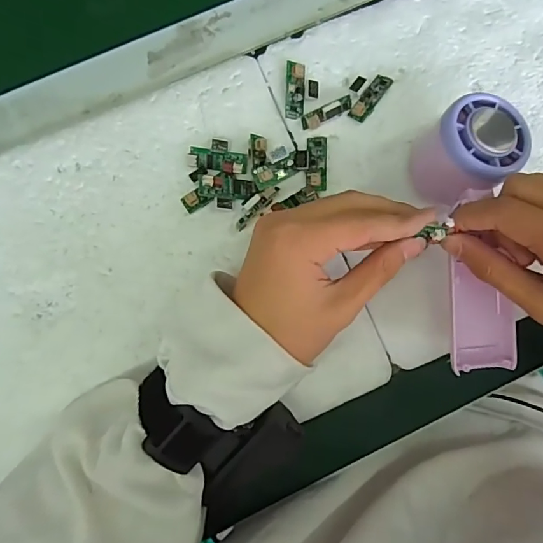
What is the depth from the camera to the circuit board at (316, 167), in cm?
31.9
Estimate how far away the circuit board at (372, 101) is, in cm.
32.6
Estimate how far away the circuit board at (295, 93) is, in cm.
32.3
